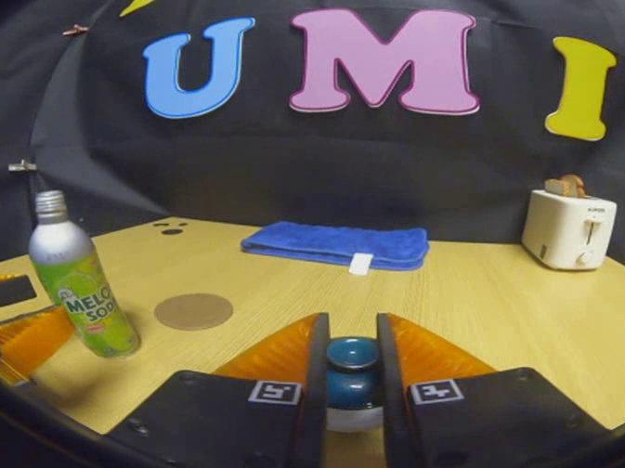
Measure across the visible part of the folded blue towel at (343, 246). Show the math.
True size ≈ 37.2 cm
Endpoints: (243, 242), (428, 251)
Apparent size = √((428 − 243)² + (251 − 242)²) = 185 px
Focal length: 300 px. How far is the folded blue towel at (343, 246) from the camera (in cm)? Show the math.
Distance from the camera = focal length × true size ÷ apparent size = 300 × 37.2 ÷ 185 = 60.3 cm
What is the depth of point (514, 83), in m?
0.482
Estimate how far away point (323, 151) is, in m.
0.614
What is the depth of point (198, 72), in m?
0.553
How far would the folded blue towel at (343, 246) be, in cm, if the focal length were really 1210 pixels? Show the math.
Distance from the camera = focal length × true size ÷ apparent size = 1210 × 37.2 ÷ 185 = 243.3 cm
